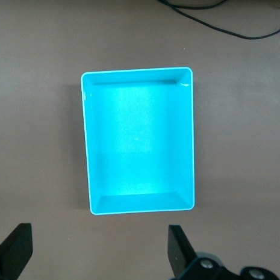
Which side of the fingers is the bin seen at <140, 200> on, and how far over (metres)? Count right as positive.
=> 0.072
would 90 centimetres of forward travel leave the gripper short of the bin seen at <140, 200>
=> No
